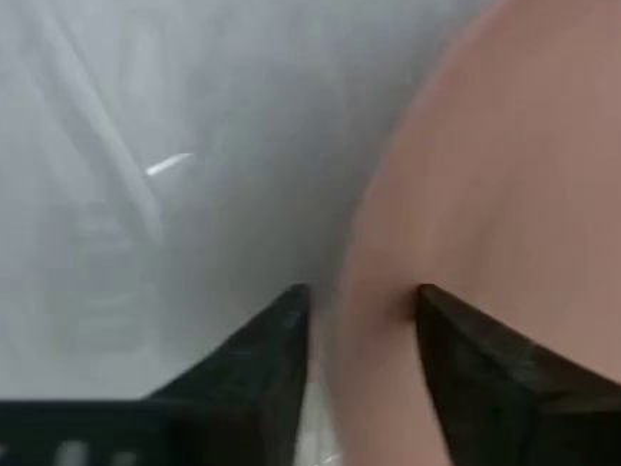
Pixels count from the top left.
Q1. What depth would a depth sensor at the camera report for the surface at (577,379)? Tell me briefly.
A1. Its depth is about 6.2 cm.

Q2. Is the surface at (223,157) less than 5 cm from the camera? Answer yes or no.
A2. No

Q3. Range to the surface at (65,155)? Tell me briefly.
A3. It's about 10.9 cm away.

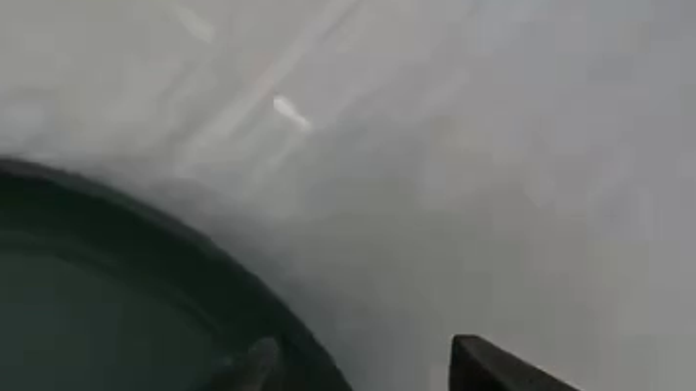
Q4. What depth would a depth sensor at the camera report for the surface at (483,249)? Tell me briefly.
A4. Its depth is about 17.9 cm.

Q5. Is the surface at (397,176) less than 9.9 cm from the camera? Answer yes or no.
A5. No

Q6. Range to the surface at (20,372)? Tell me briefly.
A6. It's about 16.6 cm away.

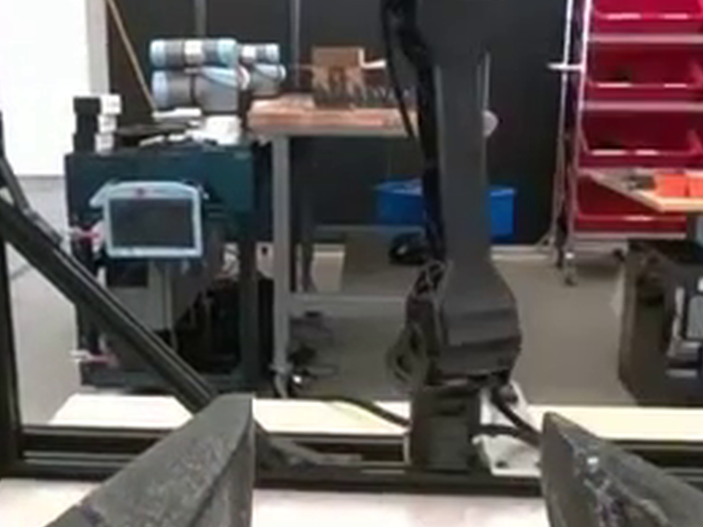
Q7. What depth would a depth sensor at the camera report for the surface at (316,264)? Tell me briefly.
A7. Its depth is about 322.6 cm.

Q8. Is the surface at (536,50) less than 300 cm from the camera? Answer yes or no.
A8. No

Q9. Range to the surface at (606,36)? Tell me briefly.
A9. It's about 366.9 cm away.

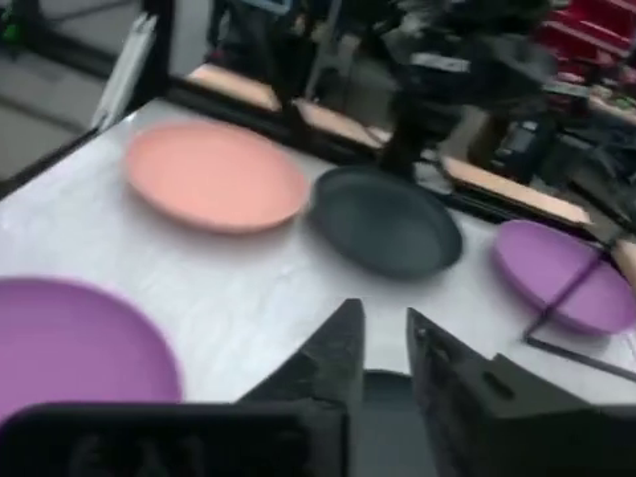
Q10. What depth would a depth sensor at the camera report for the surface at (245,39)? Tell me briefly.
A10. Its depth is about 52.4 cm.

Q11. Is the surface at (584,192) less than 220 cm from the camera? Answer yes or no.
A11. No

Q12. Range to the surface at (52,182)? Tell me briefly.
A12. It's about 40.5 cm away.

